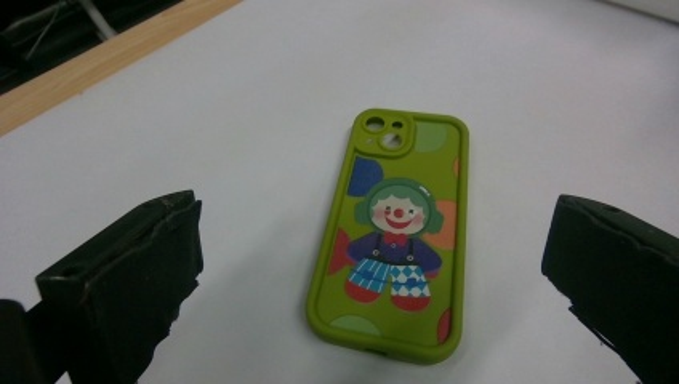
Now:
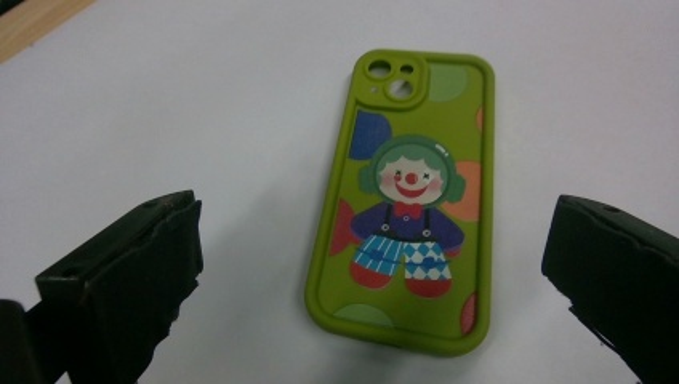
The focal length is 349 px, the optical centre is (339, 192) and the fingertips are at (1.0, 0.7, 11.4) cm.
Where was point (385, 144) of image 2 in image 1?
[377, 185]
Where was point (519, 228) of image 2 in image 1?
[489, 257]
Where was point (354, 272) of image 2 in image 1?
[348, 289]
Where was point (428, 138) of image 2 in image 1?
[413, 181]
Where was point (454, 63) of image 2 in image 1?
[435, 121]
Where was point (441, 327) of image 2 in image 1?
[420, 336]
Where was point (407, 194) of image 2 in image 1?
[395, 225]
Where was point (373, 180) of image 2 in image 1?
[367, 213]
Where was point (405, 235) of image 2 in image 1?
[392, 259]
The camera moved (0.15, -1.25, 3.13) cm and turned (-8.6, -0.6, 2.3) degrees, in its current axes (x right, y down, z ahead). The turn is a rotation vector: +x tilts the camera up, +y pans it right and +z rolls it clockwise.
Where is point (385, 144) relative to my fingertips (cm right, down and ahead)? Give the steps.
In image 1: (377, 185)
Lens distortion: small
Without the rotation = (377, 185) rotated by (8.6, 0.6, -2.3) degrees = (380, 130)
Shift in y = 130 - 144 = -14 px
Pixels from centre = 130 - 192 = -62 px
Depth = (focal length * move down - pixels from centre * move ahead) / shift = (349 * (-1.25) - (-62) * 3.13) / (-14) = (-436.25 - (-194.06)) / (-14) = -242.19 / (-14) = 17.3 cm
Right of the camera = (x - centre x) * depth / focal length = (385 - 339) * 17.3 / 349 = 2.3 cm
Down from the camera = (y - centre y) * depth / focal length = (144 - 192) * 17.3 / 349 = -2.4 cm
Offset = (right, down, depth) - fingertips = (2.3, -2.4, 17.3) - (1.0, 0.7, 11.4) = (1.3, -3.1, 5.9) cm
Between the fingers? no
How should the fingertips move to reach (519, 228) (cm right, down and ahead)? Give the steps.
In image 1: (489, 257)
Lens distortion: small
Without the rotation = (489, 257) rotated by (8.6, 0.6, -2.3) degrees = (492, 198)
Shift in y = 198 - 228 = -30 px
Pixels from centre = 198 - 192 = 6 px
Depth = (focal length * move down - pixels from centre * move ahead) / shift = (349 * (-1.25) - 6 * 3.13) / (-30) = (-436.25 - 18.78) / (-30) = -455.03 / (-30) = 15.2 cm
Right of the camera = (x - centre x) * depth / focal length = (519 - 339) * 15.2 / 349 = 7.8 cm
Down from the camera = (y - centre y) * depth / focal length = (228 - 192) * 15.2 / 349 = 1.6 cm
Offset = (right, down, depth) - fingertips = (7.8, 1.6, 15.2) - (1.0, 0.7, 11.4) = (6.8, 0.9, 3.8) cm
Between the fingers? no
